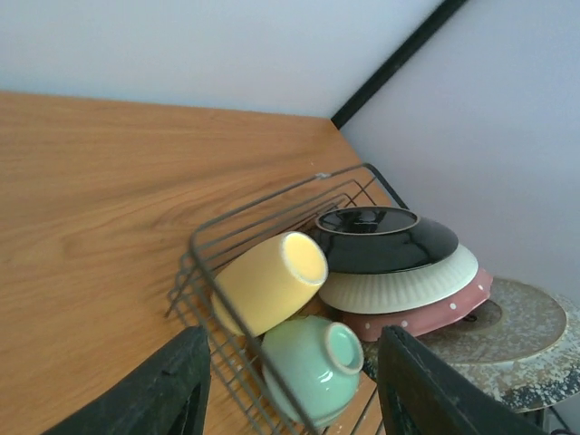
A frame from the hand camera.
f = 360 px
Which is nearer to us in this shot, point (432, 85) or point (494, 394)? Point (494, 394)
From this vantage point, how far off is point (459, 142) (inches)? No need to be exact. 31 inches
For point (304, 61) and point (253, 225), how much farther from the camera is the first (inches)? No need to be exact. 6 inches
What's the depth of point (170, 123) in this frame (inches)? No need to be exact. 20 inches
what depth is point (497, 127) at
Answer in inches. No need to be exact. 29 inches
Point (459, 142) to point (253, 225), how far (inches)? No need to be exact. 21 inches
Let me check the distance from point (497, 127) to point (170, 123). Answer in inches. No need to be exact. 25 inches
